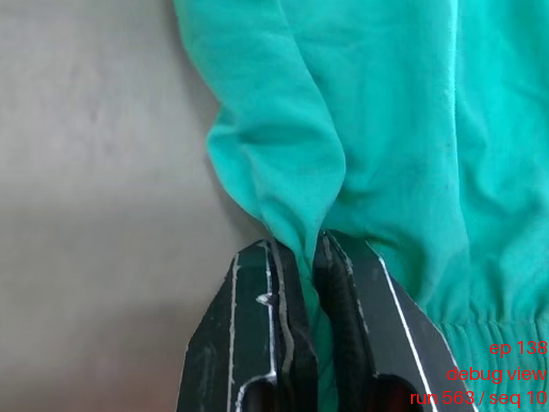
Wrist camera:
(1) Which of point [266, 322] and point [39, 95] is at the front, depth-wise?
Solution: point [266, 322]
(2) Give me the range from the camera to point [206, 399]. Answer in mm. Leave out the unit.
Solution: 57
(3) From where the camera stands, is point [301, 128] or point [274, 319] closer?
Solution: point [274, 319]
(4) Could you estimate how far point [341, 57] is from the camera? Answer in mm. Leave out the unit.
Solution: 103
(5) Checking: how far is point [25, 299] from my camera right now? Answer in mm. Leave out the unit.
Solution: 83
